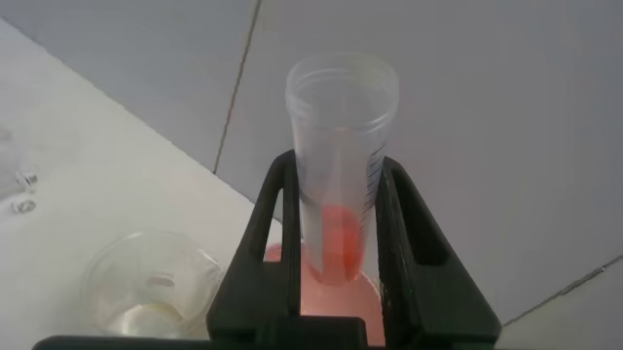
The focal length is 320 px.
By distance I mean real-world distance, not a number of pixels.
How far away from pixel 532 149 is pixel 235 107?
309 millimetres

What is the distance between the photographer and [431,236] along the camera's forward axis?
0.084m

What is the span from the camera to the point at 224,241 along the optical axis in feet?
1.248

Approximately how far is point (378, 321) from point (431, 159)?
0.162m

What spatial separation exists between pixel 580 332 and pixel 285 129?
1.192ft

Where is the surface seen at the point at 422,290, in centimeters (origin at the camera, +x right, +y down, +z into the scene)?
(2.6, 2.5, 7.1)

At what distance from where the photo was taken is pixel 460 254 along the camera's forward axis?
1.100 feet

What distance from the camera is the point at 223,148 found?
42.1 cm

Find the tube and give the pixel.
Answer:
(340, 185)

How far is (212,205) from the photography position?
413mm

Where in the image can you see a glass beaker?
(146, 286)

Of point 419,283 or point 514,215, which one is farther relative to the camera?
point 514,215

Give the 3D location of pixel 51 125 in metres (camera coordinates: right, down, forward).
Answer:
(-0.337, -0.069, 0.408)

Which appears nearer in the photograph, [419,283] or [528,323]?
[419,283]

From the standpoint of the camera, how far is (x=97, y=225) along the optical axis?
1.103ft

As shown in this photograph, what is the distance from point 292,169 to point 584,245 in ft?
0.996

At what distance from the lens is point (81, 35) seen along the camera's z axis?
0.454 metres

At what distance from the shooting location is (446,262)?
7.7 centimetres

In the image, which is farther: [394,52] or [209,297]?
[209,297]
